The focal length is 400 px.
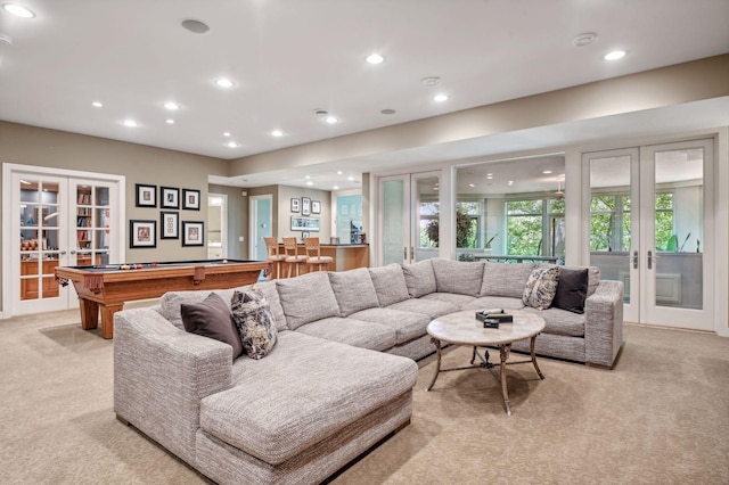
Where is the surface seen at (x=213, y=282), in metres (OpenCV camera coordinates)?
(-1.97, 0.53, 5.17)

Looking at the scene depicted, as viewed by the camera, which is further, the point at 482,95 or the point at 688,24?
the point at 482,95

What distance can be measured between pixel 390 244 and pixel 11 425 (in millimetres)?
5958

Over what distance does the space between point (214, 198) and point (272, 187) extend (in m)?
1.51

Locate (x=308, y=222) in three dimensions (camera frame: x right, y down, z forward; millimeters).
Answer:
(-1563, -552, 10984)

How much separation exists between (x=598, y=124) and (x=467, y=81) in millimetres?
1552

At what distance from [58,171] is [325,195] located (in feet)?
21.8

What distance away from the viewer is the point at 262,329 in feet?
7.93

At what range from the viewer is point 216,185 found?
9.79 m

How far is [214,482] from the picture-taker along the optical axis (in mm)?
1812

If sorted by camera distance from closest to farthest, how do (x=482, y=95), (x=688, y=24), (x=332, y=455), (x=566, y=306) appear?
1. (x=332, y=455)
2. (x=688, y=24)
3. (x=566, y=306)
4. (x=482, y=95)

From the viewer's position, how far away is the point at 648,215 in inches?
195

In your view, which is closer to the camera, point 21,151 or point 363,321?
point 363,321

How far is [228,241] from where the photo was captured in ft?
33.3

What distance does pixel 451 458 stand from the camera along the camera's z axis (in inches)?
80.2

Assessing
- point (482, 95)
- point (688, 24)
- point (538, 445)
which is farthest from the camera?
point (482, 95)

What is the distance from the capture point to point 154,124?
572 cm

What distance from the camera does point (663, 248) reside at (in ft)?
16.2

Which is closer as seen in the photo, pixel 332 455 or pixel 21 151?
pixel 332 455

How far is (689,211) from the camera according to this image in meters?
4.79

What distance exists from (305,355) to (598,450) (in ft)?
5.47

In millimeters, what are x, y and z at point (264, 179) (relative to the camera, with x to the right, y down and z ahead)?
(-2202, -1397, 8758)

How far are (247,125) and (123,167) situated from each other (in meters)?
2.53
